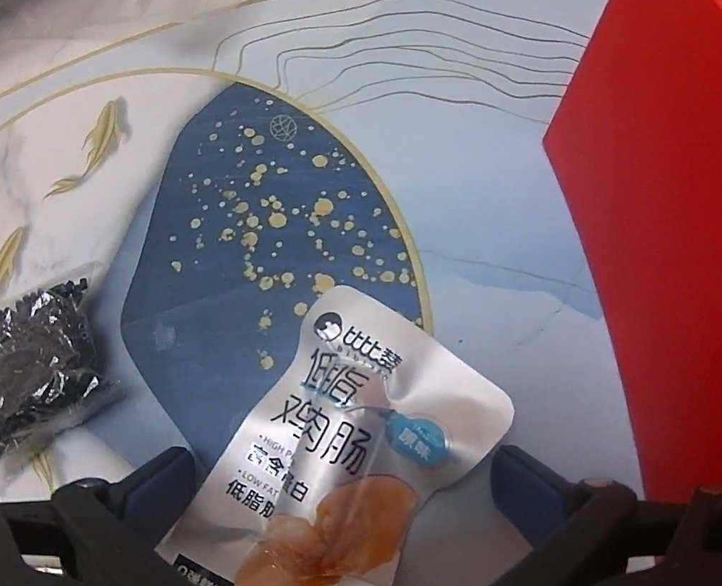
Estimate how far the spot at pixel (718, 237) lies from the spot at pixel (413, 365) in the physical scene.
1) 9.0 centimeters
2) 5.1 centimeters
1
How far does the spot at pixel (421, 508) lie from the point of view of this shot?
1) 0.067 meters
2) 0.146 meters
2
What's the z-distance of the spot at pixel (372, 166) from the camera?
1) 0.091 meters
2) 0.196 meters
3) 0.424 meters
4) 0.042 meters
2
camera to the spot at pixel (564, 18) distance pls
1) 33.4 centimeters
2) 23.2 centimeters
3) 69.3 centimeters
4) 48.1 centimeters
2
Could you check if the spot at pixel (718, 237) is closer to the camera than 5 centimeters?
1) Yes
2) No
2
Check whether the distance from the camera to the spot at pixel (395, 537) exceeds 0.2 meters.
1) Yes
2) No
2
